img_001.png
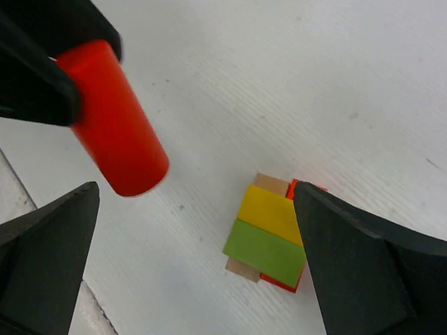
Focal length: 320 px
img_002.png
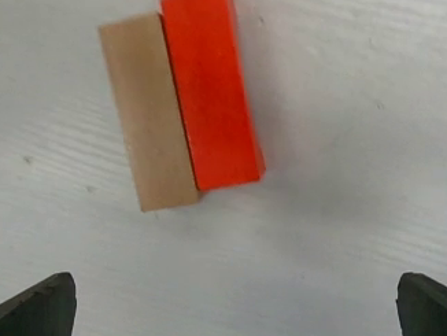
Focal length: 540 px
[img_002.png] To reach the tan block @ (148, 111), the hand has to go left.
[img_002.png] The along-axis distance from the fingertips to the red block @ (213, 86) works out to eighty-three millimetres.
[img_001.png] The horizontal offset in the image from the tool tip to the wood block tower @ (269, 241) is forty-four millimetres right.
